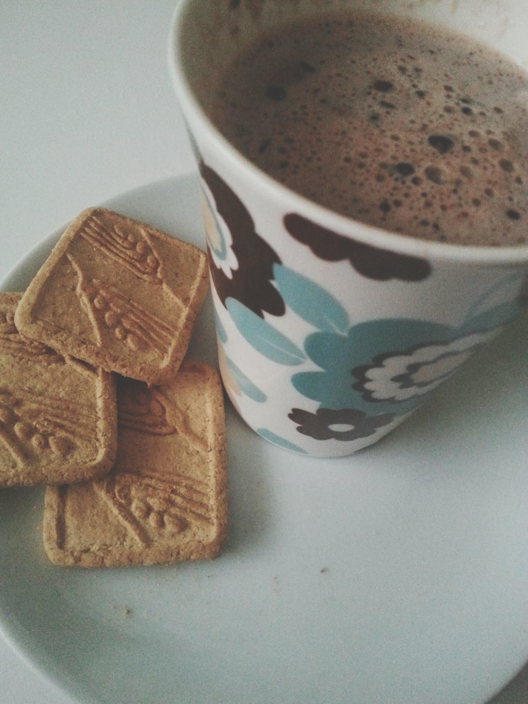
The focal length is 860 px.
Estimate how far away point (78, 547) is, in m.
0.226
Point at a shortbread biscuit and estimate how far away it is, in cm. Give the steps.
Pixel: (150, 480)
Edge pixels: (88, 565), (220, 382)
Size in the image = sqrt((220 - 88)**2 + (565 - 382)**2) = 226 px
Real size ~ 6.2 cm
Depth = focal length * real size / size in the image = 860 * 6.2 / 226 = 23.6 cm
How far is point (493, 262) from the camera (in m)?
0.153
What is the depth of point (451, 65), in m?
0.233
